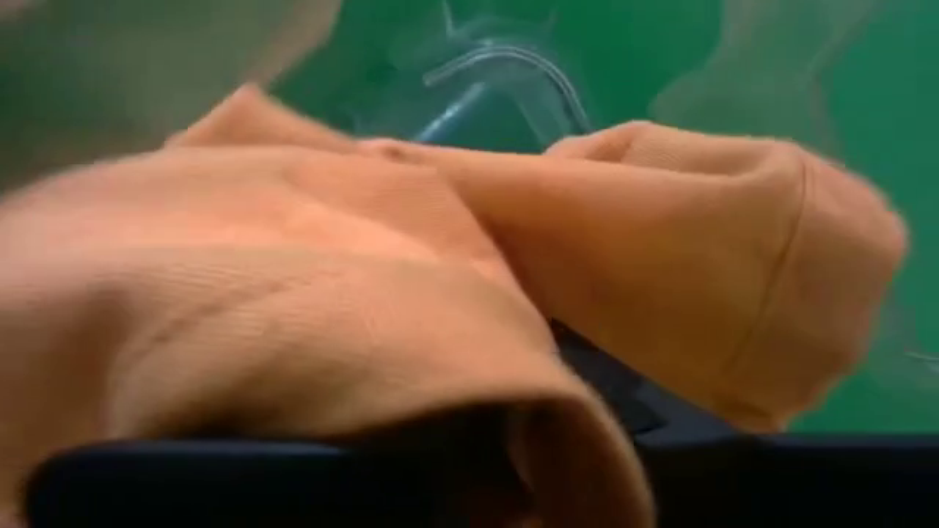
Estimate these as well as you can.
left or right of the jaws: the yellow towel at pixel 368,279 left
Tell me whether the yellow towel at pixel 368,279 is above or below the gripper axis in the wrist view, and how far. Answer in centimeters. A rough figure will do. up by 3 centimeters
